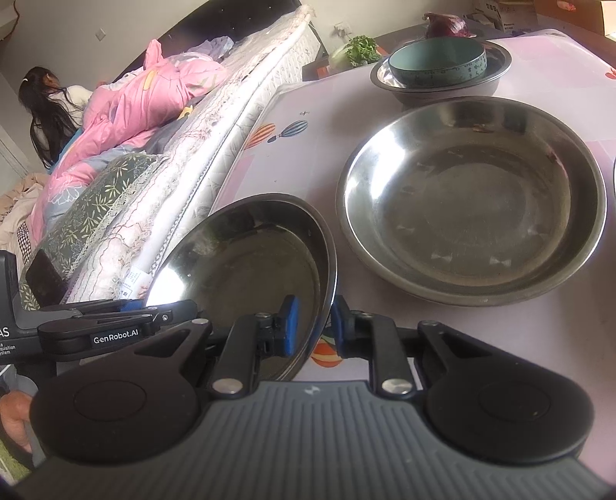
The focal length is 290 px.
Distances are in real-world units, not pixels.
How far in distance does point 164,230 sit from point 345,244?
0.971 ft

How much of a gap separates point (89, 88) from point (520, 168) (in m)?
3.038

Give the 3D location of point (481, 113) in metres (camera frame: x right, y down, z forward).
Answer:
(0.150, -0.108, 0.207)

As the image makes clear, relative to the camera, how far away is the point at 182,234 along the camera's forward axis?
43.1 centimetres

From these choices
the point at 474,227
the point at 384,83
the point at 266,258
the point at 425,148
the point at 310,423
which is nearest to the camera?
the point at 310,423

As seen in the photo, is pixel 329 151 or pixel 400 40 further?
pixel 400 40

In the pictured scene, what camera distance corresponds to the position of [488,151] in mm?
207

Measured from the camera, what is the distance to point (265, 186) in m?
0.328

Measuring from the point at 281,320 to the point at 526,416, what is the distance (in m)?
0.086

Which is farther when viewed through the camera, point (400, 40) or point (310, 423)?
point (400, 40)

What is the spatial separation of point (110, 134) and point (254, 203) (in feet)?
2.411

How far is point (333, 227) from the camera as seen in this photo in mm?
241

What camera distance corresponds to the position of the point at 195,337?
0.251 ft

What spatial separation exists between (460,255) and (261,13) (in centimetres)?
189.2

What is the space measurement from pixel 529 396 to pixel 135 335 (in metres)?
0.206

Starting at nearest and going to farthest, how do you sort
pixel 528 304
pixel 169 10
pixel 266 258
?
pixel 528 304
pixel 266 258
pixel 169 10

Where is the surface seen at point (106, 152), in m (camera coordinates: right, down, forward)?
(-0.600, -0.238, 0.652)

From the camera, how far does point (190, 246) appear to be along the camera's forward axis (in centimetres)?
22.8

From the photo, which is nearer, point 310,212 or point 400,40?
point 310,212

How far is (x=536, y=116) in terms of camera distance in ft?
0.543

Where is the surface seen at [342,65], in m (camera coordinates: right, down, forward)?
(0.062, -0.357, 0.530)

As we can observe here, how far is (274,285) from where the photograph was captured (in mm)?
193

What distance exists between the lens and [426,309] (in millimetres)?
163
